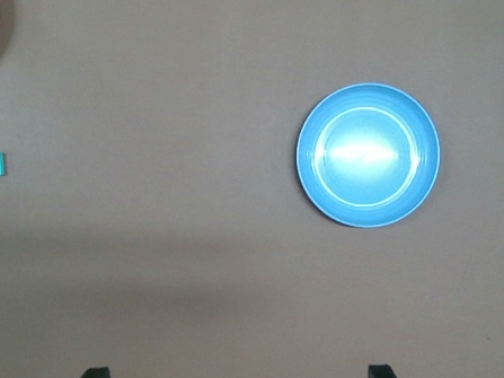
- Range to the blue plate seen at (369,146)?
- Approximately 0.614 meters.
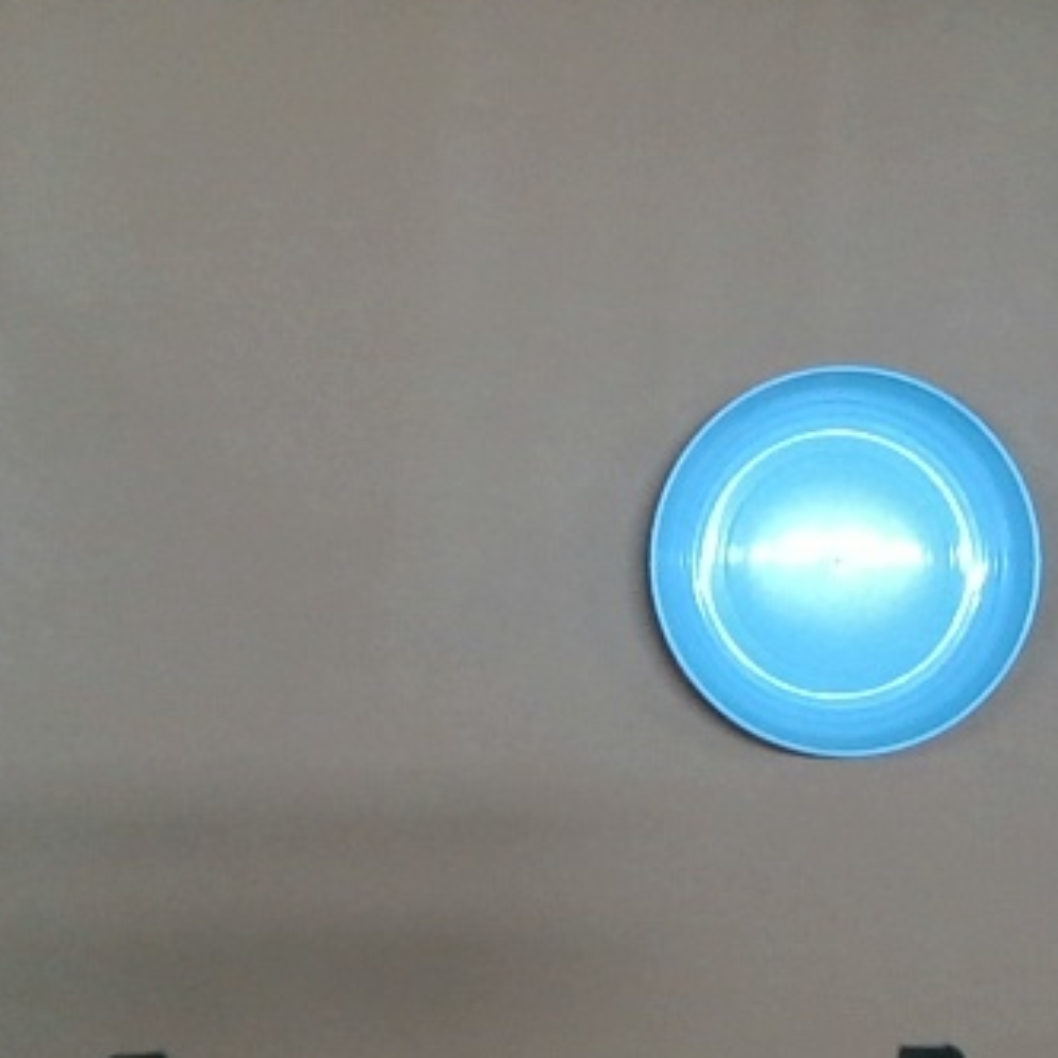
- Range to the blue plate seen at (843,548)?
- Approximately 0.636 meters.
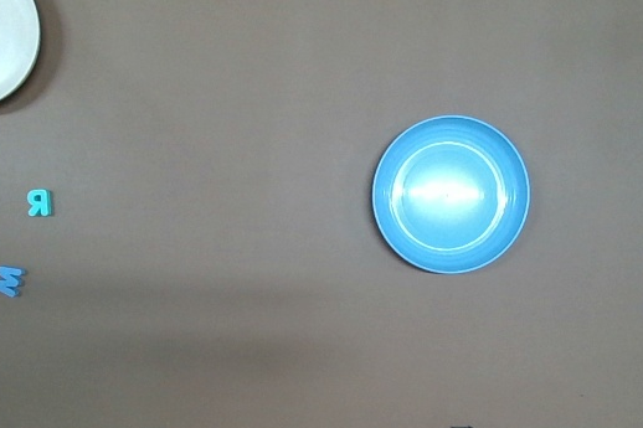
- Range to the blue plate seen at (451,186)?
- Approximately 0.616 meters.
